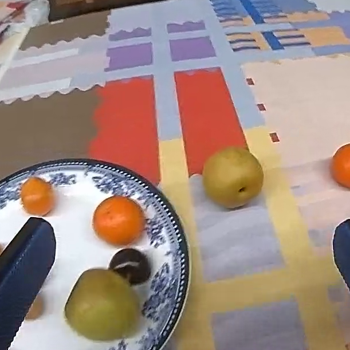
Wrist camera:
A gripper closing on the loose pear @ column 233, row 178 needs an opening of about 48 millimetres.
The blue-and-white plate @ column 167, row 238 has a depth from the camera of 257 millimetres.
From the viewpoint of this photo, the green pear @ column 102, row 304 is 186 millimetres away.
